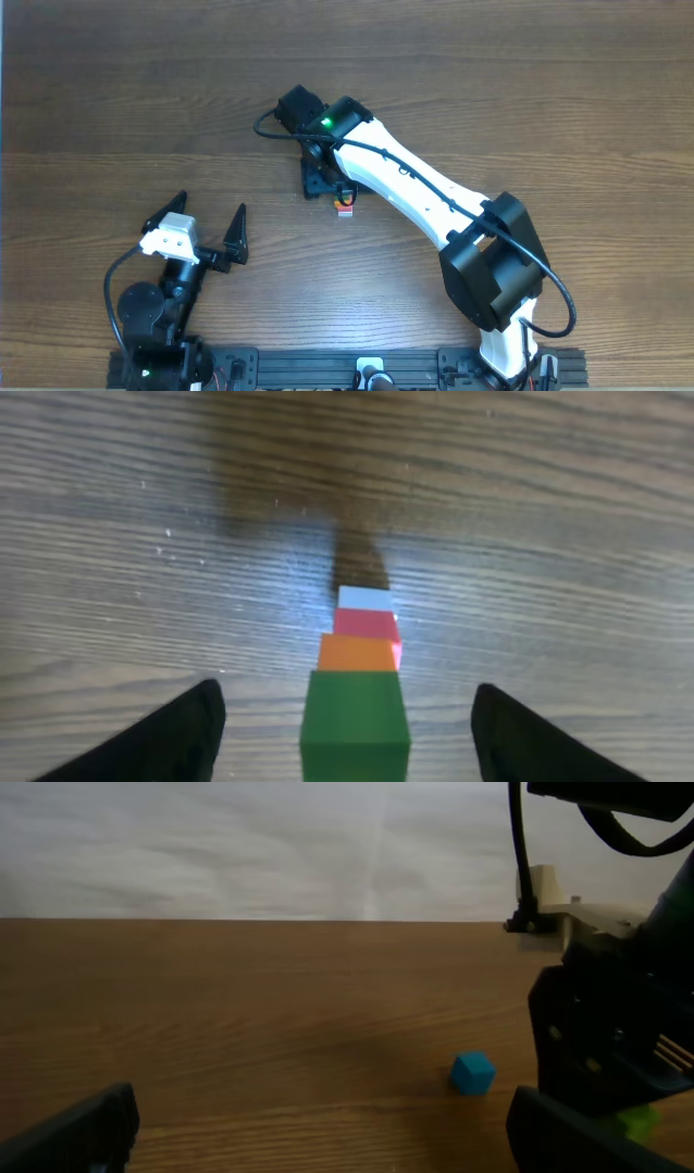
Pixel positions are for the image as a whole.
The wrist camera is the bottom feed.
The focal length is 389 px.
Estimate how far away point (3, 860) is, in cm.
52.3
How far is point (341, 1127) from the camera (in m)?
0.303
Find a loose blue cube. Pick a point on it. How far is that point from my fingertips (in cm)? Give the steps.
Where the fingertips would meet: pixel (318, 1110), depth ~ 9.6 cm
Loose blue cube: pixel (474, 1073), depth ~ 33.8 cm
Ahead = object depth - fingertip depth = 33.8 - 9.6 = 24.2 cm
Right of the fingertips ~ 13.6 cm
Down from the fingertips ~ 5.7 cm
Straight-line distance = sqrt(ahead**2 + right**2 + down**2) = sqrt(24.2**2 + 13.6**2 + 5.7**2) = 28.3 cm
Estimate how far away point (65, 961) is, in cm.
47.4
